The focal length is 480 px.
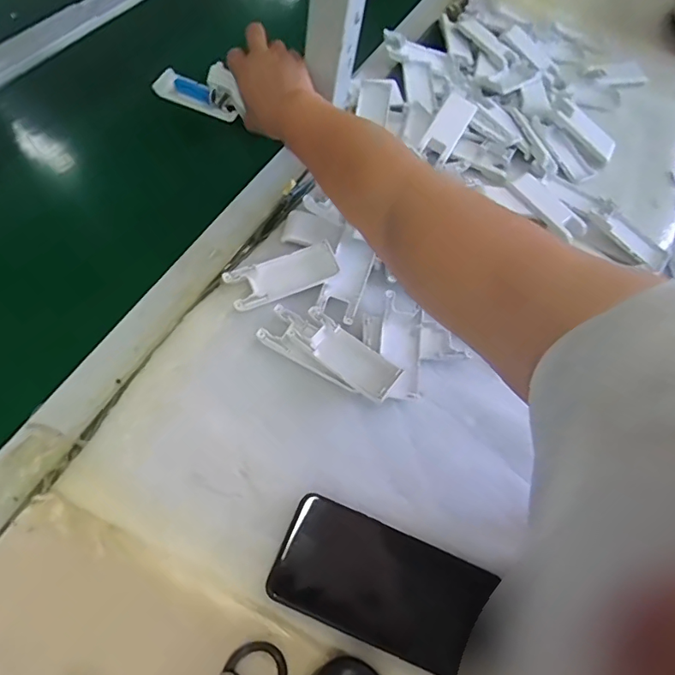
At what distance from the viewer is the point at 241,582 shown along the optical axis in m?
0.336

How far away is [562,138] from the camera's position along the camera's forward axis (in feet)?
2.010

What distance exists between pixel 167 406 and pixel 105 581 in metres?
0.129

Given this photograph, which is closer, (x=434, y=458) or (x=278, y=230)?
(x=434, y=458)

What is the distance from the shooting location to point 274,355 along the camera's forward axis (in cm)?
41.9

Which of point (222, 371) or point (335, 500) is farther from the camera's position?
point (222, 371)

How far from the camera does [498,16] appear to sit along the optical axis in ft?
2.385

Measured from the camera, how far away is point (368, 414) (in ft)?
1.353

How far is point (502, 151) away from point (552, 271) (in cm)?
36.0

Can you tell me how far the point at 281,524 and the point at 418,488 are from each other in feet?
0.375

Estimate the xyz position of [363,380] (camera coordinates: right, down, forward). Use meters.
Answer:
(0.022, 0.038, 0.408)

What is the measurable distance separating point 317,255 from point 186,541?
26.8 cm

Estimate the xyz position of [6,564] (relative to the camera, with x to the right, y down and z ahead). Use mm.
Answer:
(-225, 154, 320)

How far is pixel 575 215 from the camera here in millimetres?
547

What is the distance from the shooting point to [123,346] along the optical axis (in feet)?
1.333

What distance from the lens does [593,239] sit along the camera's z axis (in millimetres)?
545

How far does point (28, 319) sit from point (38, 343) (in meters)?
0.029

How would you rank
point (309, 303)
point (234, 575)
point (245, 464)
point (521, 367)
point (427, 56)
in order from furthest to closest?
point (427, 56), point (309, 303), point (245, 464), point (234, 575), point (521, 367)

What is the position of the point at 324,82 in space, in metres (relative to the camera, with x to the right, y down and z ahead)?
(-0.014, -0.264, 0.502)

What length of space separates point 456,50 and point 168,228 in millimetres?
468

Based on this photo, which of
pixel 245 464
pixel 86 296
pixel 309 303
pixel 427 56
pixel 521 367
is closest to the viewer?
pixel 521 367

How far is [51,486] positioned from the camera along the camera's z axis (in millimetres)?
344

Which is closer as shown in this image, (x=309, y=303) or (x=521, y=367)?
(x=521, y=367)
